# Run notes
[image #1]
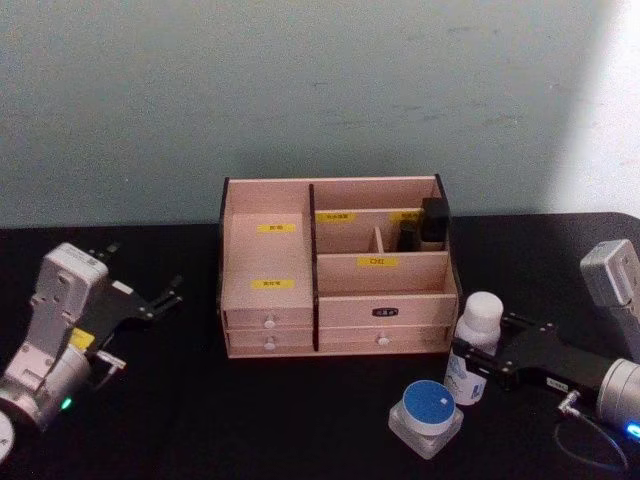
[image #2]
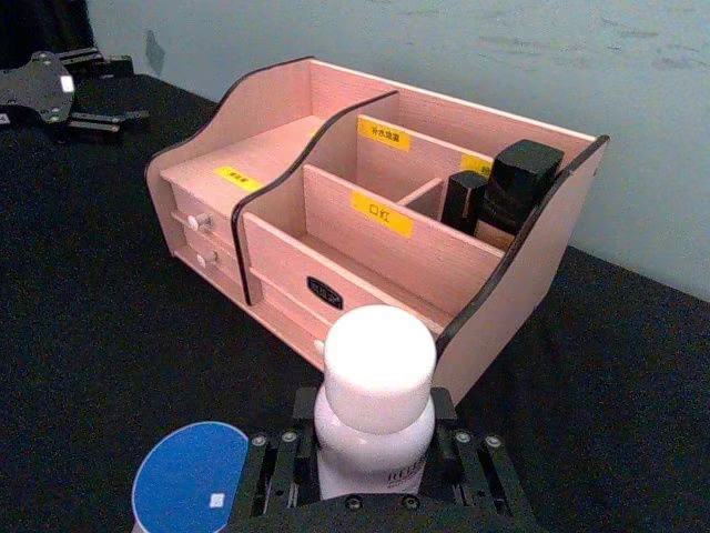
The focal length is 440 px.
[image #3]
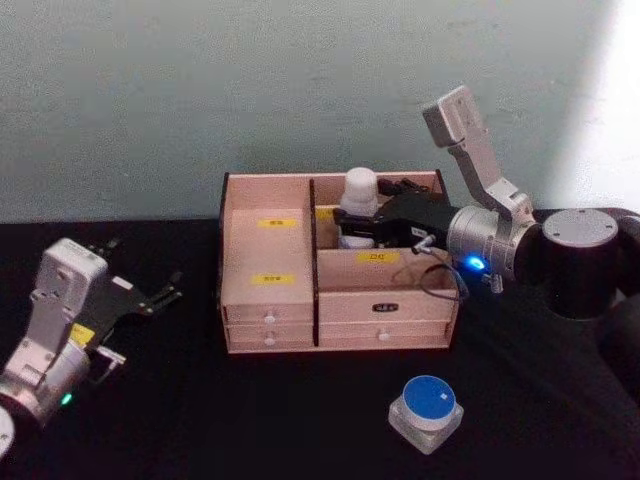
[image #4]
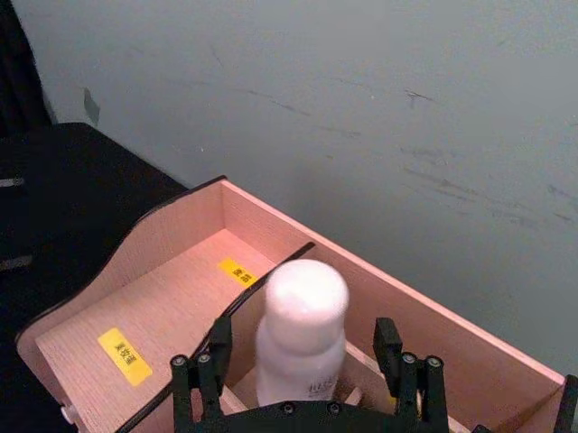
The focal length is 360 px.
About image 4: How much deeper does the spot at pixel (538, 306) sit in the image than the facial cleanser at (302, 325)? 5.2 inches.
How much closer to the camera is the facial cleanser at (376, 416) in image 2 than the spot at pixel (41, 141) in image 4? 20.5 inches.
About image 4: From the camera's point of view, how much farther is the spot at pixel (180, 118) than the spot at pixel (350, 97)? 7.5 inches.
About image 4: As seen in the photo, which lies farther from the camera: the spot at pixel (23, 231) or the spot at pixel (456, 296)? The spot at pixel (23, 231).
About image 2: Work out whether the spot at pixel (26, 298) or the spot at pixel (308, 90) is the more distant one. The spot at pixel (308, 90).
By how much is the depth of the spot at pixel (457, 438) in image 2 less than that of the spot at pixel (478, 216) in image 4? 5.2 inches.
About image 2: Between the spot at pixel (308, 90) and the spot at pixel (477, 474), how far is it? 15.4 inches.
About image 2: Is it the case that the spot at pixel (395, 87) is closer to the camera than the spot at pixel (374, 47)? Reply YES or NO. YES.
